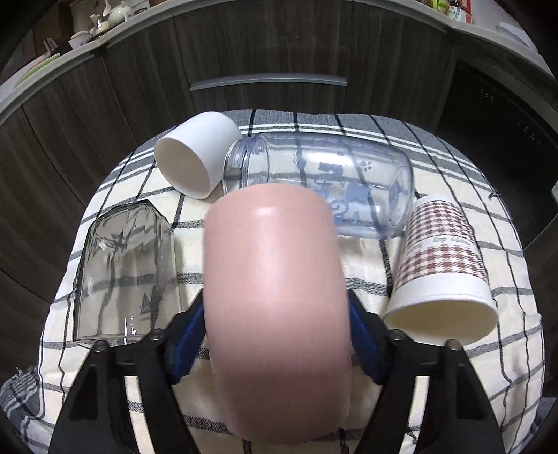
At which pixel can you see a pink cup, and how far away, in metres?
(276, 297), 0.076 metres

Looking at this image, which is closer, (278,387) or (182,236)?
(278,387)

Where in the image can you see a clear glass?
[122,269]

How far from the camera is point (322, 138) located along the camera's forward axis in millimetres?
128

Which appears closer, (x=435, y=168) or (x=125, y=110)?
(x=435, y=168)

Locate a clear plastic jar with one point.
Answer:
[321,178]

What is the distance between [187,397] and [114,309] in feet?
0.297

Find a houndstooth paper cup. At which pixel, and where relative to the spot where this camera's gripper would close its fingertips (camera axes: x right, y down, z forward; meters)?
(443, 269), offset (0.080, -0.019, -0.051)

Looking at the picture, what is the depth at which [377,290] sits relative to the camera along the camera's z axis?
0.450 ft

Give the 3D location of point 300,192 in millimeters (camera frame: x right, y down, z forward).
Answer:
(11, -20, 94)

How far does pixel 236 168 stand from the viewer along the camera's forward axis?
13.1 cm

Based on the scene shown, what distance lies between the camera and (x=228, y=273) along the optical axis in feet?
0.272

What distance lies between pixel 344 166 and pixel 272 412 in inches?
5.14

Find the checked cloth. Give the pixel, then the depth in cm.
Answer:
(366, 272), 14.5 cm

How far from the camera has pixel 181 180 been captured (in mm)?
176

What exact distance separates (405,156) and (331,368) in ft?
0.428

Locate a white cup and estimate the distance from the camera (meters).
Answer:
(195,154), 0.143 meters

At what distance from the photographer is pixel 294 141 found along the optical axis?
129 millimetres

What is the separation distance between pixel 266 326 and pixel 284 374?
0.78 inches

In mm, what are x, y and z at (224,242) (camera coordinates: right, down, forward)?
(-22, 2, 88)

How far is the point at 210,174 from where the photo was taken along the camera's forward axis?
156 millimetres

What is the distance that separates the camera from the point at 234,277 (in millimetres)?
81
